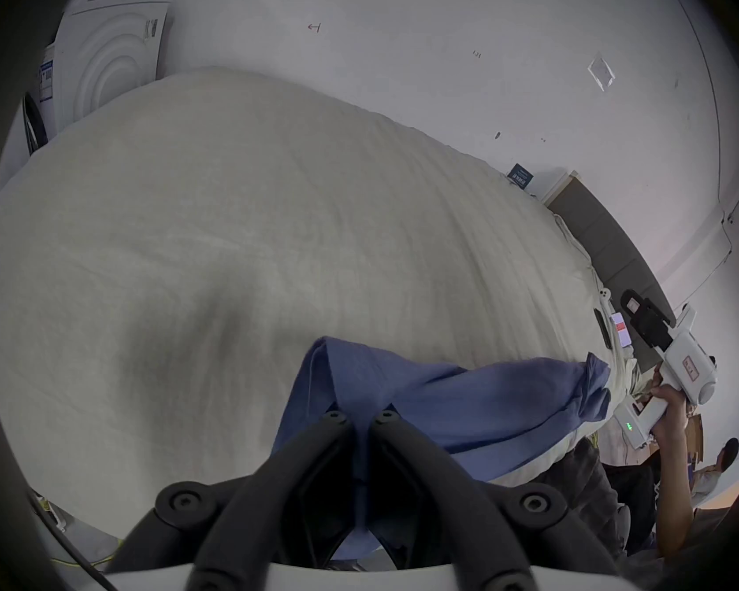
Measured from the camera, the closer of the spot at pixel [190, 383] and the spot at pixel [325, 83] is the spot at pixel [190, 383].
In terms of distance to the camera, between the spot at pixel [199, 345] and the spot at pixel [478, 284] the larger belongs to the spot at pixel [478, 284].
Measured in 3D, the distance from the spot at pixel [441, 360] to the spot at pixel [490, 182] is 34.9 inches.
From where the picture was taken, the spot at pixel [447, 339] is about 11.3 inches away.
The image puts the spot at pixel [441, 360] at a depth of 10.5 inches.
The depth of the spot at pixel [490, 182] is 33.8 inches.
